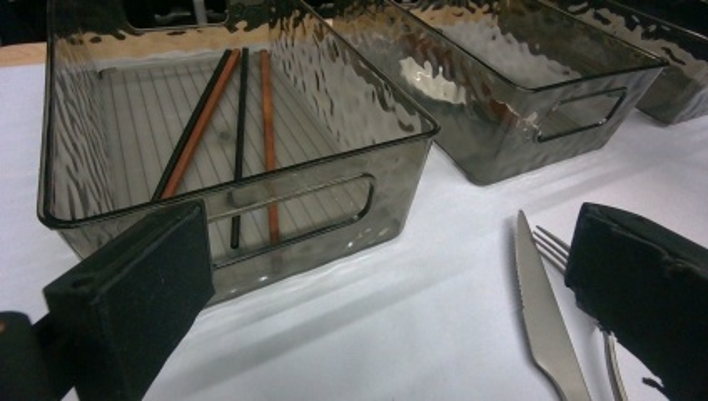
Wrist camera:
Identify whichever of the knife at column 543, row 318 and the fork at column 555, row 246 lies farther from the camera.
The fork.
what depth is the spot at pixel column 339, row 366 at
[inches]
Around 6.4 inches.
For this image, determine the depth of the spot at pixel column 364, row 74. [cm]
Around 21.4 centimetres.
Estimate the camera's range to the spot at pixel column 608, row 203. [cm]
Around 26.3 centimetres.
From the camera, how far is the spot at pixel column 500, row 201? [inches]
Around 9.9 inches.
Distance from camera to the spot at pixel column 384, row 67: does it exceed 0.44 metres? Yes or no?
No.
